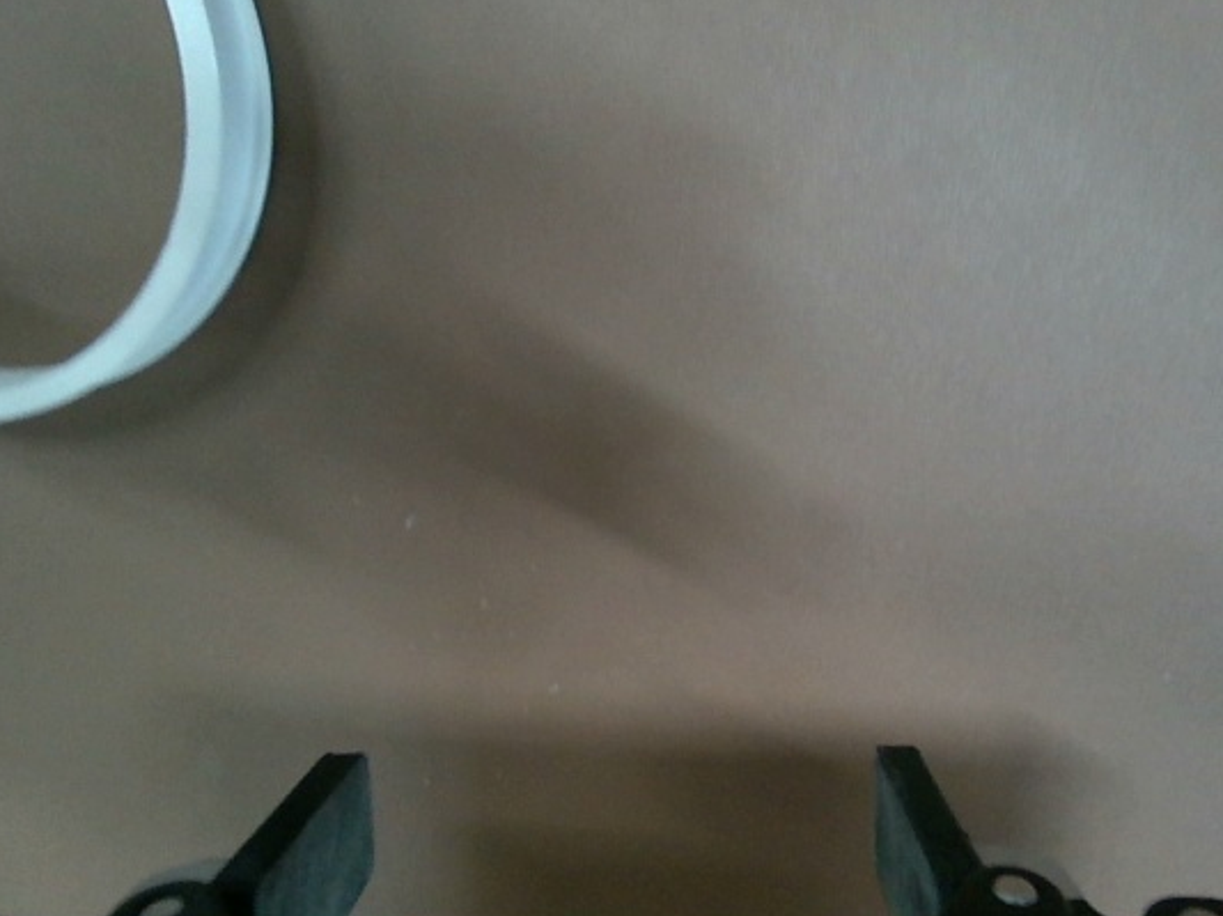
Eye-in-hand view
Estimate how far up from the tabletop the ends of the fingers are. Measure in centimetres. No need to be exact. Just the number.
8
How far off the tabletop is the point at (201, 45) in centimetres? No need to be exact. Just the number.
2
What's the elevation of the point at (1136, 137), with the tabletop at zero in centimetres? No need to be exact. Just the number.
0
